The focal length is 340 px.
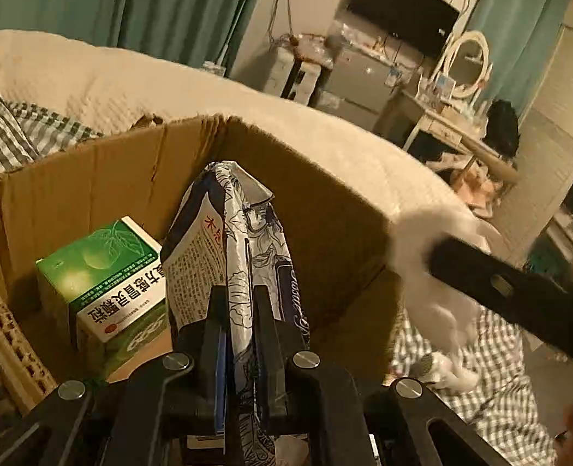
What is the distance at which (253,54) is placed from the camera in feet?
6.488

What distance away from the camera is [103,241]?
22.0cm

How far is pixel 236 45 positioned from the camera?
194.2 cm

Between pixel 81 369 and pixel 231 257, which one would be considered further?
pixel 81 369

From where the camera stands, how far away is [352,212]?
0.300m

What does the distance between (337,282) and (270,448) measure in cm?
24.5

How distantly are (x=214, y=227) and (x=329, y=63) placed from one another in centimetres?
184.6

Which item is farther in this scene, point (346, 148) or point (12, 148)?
point (346, 148)

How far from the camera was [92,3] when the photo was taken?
1.354 m

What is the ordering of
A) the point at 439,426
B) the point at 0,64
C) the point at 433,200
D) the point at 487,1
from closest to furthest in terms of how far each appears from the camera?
the point at 439,426, the point at 0,64, the point at 433,200, the point at 487,1

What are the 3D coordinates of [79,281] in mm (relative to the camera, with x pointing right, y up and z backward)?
(-134, -34, -189)

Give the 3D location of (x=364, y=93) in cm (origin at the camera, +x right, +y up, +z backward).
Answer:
(48.4, 80.8, -182.9)

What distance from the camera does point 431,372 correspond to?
14.34 inches

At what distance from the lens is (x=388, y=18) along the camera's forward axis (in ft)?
5.892

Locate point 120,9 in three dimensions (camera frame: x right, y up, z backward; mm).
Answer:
(-1035, 1460, -1630)

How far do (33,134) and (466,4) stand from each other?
2608 mm

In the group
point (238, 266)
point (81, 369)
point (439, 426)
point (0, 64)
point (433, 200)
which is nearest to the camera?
point (439, 426)

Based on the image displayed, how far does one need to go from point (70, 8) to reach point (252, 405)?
1.899 m

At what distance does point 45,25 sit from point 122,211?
1462mm

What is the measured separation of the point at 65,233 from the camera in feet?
0.680

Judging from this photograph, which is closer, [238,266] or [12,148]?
[238,266]

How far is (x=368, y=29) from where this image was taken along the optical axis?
1.862 metres

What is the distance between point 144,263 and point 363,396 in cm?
19.5
